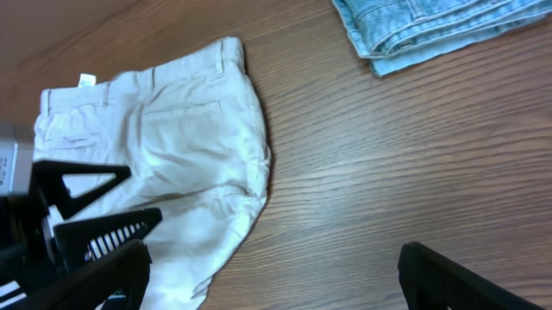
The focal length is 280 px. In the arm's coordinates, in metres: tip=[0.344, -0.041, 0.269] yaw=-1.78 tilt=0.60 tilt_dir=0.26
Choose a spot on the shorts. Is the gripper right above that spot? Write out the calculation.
Shorts: at (167, 120)
Where the gripper would land: (338, 200)
Error right in the image ≈ -0.270 m
Error up in the image ≈ 0.122 m
Image right, in the arm's axes = (cos(yaw), sin(yaw)) = (cos(-1.78), sin(-1.78)) = (-0.208, -0.978)
Image up, in the arm's axes = (-sin(yaw), cos(yaw)) = (0.978, -0.208)
Move = error right · image right + error up · image up = -0.270 · (-0.208, -0.978) + 0.122 · (0.978, -0.208) = (0.175, 0.239) m
New position = tip + move = (0.344, -0.041) + (0.175, 0.239) = (0.519, 0.198) m
Distance to move = √(0.175² + 0.239²) = 0.296 m
Lined up (within 0.02 m)? 0.296 ≥ 0.02, so no
